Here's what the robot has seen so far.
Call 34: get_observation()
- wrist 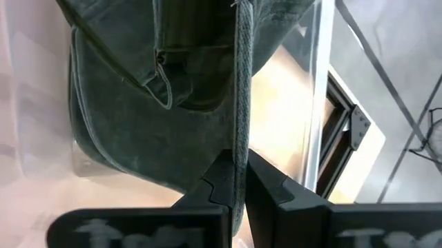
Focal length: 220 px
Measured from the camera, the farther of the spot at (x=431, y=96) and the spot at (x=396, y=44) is the spot at (x=431, y=96).
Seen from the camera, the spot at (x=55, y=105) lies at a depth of 0.22 m.
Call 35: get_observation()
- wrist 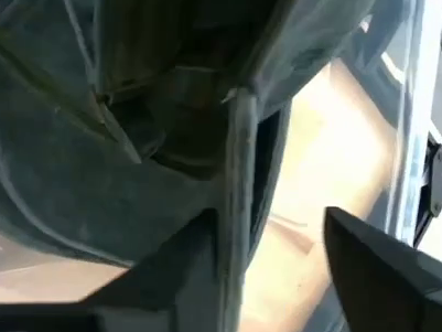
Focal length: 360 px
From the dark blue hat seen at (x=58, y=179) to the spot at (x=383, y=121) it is 0.29 m.
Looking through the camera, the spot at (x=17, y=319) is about 0.04 m away.
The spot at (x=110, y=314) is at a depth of 0.04 m.
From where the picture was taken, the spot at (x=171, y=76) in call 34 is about 0.14 m away.
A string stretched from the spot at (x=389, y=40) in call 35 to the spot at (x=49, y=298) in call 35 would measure 0.33 m.
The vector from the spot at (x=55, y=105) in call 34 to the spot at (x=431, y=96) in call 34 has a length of 3.21 m.
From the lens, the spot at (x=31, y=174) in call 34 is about 0.22 m away.
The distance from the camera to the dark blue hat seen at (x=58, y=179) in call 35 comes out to 0.21 m.
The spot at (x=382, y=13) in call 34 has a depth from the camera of 1.78 m.
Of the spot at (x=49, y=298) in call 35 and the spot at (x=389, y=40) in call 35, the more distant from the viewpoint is the spot at (x=389, y=40) in call 35.
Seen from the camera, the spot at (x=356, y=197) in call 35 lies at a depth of 0.35 m.
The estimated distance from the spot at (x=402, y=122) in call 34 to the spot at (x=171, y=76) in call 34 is 2.74 m.
